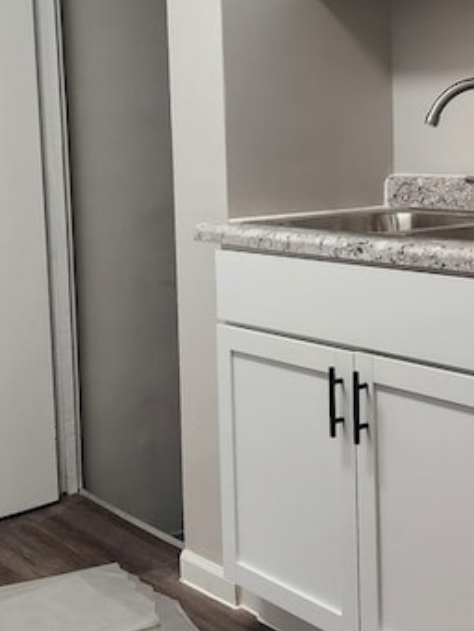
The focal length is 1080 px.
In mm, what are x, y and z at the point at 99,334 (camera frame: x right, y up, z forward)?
(-424, -54, 3383)

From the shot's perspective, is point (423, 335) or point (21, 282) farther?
point (21, 282)

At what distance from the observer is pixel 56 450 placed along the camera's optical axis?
10.7 ft

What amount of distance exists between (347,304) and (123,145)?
1.60m

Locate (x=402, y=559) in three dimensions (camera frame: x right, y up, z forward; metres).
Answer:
(0.29, -0.43, 1.92)

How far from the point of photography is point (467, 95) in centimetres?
247

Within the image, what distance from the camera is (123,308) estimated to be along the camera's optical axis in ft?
11.2

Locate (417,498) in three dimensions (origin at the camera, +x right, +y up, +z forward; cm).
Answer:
(31, -31, 187)

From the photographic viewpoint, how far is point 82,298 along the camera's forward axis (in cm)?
333

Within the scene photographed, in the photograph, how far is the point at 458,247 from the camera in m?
1.73

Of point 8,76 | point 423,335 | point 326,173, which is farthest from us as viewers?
point 8,76

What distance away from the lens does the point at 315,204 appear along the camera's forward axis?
8.38 ft

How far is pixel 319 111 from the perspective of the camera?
2.54 meters

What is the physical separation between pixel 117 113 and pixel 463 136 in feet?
4.16

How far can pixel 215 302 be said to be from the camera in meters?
2.49

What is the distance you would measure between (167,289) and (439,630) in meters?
1.87

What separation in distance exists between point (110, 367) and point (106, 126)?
747 millimetres

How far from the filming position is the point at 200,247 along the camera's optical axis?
99.9 inches

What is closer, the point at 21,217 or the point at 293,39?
the point at 293,39

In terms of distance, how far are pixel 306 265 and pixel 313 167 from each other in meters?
0.55

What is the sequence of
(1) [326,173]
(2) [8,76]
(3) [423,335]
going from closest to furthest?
(3) [423,335] < (1) [326,173] < (2) [8,76]

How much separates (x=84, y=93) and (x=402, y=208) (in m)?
1.17
